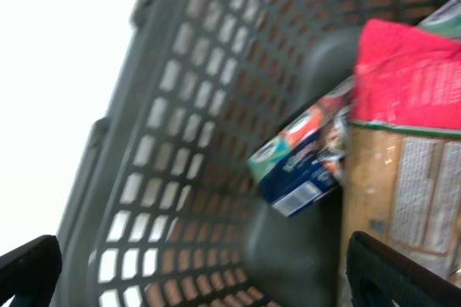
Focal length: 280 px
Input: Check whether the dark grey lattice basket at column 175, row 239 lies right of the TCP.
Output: no
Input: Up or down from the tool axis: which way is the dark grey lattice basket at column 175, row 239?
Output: down
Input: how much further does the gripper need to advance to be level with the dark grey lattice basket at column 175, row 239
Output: 5.9 inches
